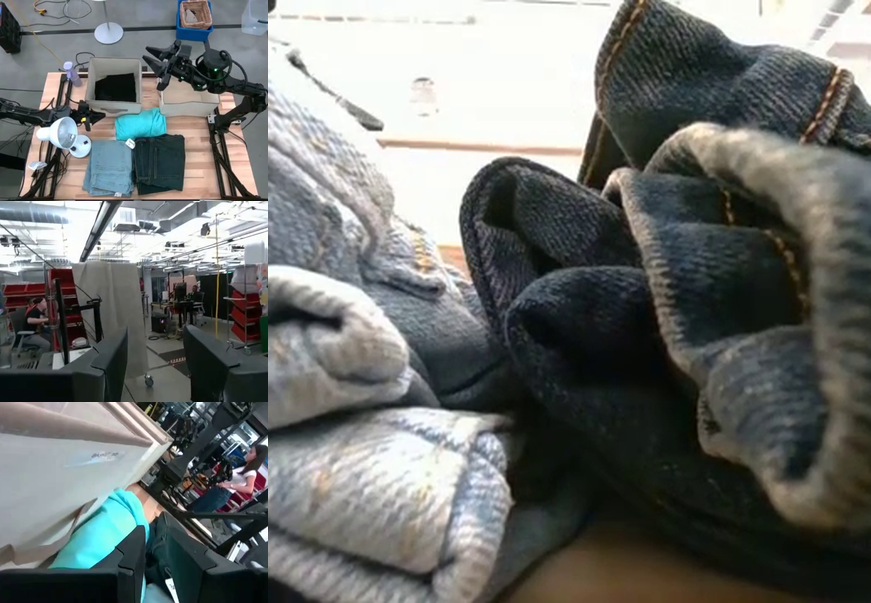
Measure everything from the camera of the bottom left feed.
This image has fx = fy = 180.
**Question:** What is the separation between the fingertips and the shirt near column 106, row 530? Round it. Write numbers in words.
**Answer:** eighteen centimetres

